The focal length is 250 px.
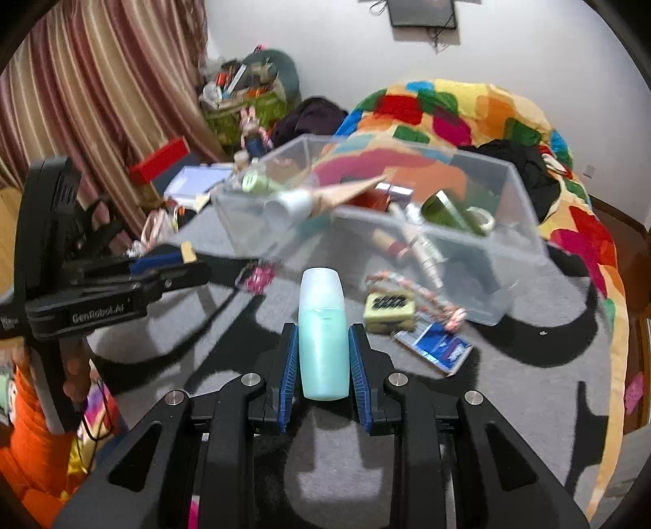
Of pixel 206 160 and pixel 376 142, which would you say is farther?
pixel 206 160

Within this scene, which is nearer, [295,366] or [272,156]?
[295,366]

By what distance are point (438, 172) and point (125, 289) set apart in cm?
29.4

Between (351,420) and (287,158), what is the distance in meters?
0.270

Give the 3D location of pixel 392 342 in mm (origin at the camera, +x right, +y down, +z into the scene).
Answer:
(49, 49, 161)

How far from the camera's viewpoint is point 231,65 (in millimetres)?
1400

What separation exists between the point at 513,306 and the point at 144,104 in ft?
6.629

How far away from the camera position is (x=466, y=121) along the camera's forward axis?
0.592 m

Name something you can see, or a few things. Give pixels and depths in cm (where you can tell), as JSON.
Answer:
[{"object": "blanket", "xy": [529, 366]}, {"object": "mint-green bottle", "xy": [324, 346], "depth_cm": 11.1}, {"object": "pink charm", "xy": [258, 279], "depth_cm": 21.9}, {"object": "blue card", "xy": [435, 342], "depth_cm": 14.7}, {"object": "green combination lock", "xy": [389, 311], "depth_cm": 15.6}, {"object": "bin", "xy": [460, 248], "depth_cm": 12.6}]

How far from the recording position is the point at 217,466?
0.043 m

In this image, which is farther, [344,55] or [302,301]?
[344,55]

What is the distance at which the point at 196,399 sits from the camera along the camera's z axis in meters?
0.069

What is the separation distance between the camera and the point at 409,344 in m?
0.152

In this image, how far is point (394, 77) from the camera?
4.008 feet

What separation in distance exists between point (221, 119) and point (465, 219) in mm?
1927

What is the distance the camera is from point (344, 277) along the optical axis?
0.657 feet

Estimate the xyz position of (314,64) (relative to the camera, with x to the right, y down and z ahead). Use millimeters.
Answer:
(-37, -1456, 1347)

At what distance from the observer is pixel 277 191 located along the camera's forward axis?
198 mm
